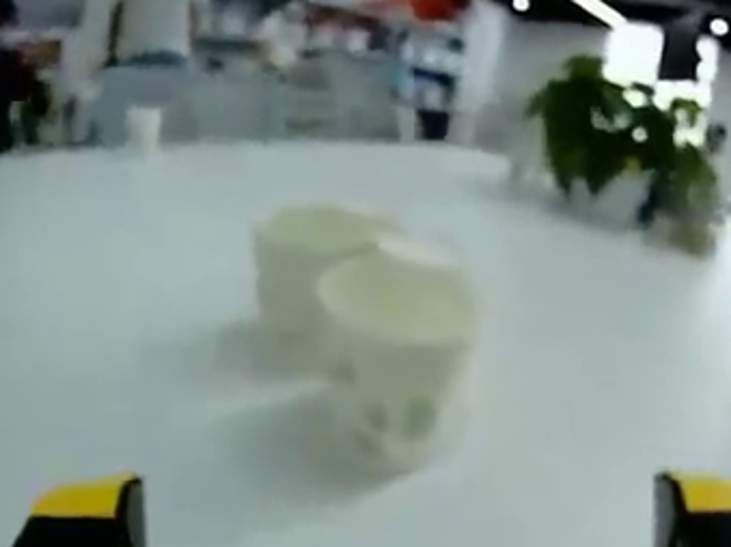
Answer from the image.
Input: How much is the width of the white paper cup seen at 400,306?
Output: 5.8 cm
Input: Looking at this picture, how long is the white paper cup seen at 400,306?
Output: 11.9 cm
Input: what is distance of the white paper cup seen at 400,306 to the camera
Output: 20.1 cm
